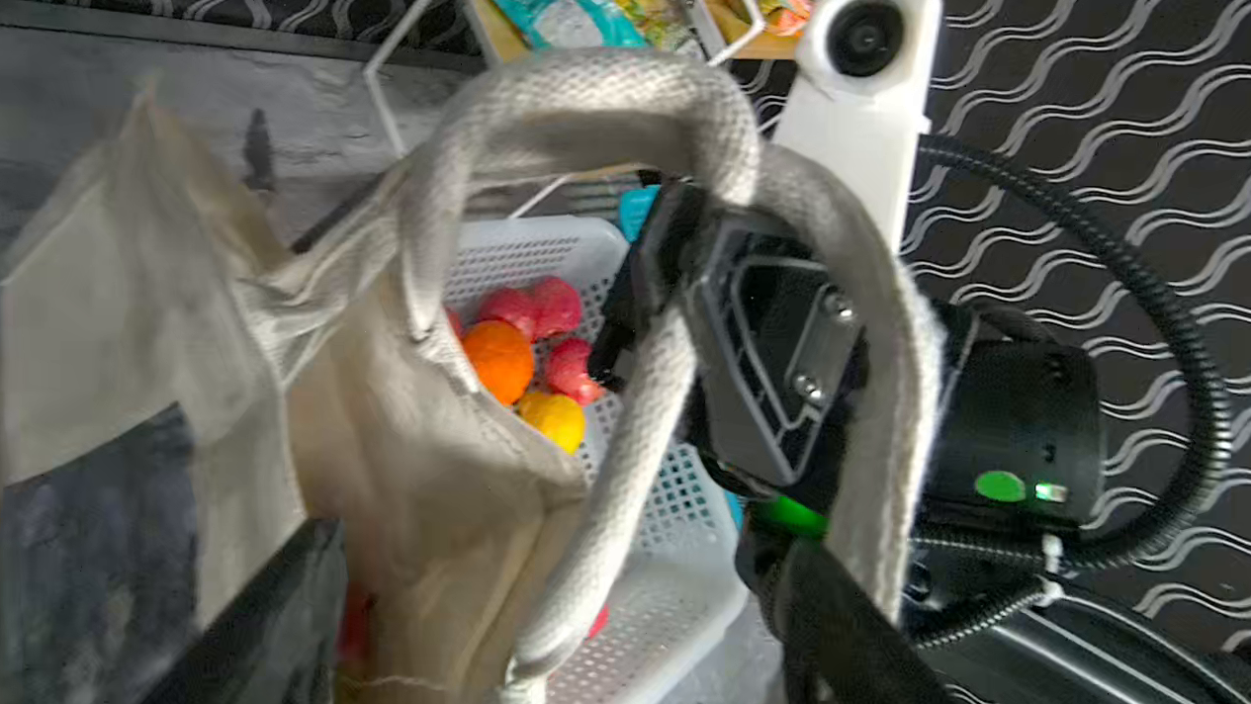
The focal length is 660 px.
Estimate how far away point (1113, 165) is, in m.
0.612
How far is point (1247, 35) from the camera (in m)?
0.554
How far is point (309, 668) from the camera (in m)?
0.084
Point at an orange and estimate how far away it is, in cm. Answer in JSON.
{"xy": [495, 348], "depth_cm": 55.3}
